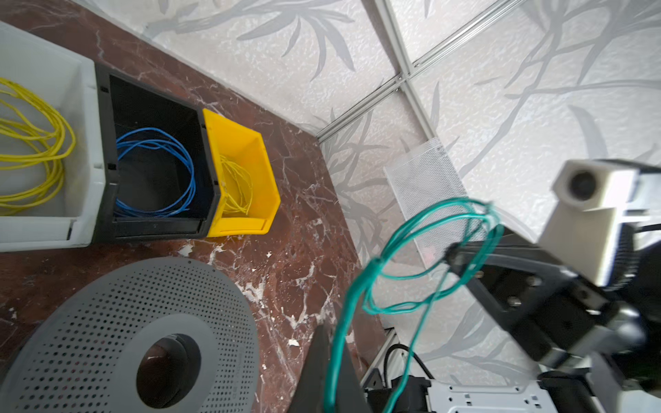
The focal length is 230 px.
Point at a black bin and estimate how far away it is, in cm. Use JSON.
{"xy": [148, 178], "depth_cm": 32.7}
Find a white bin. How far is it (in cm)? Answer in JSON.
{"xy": [60, 73], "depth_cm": 24.1}
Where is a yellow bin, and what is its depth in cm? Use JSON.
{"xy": [237, 142], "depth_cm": 44.5}
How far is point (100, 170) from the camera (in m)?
0.219
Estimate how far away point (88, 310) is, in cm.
18.6
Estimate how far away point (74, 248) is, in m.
0.242
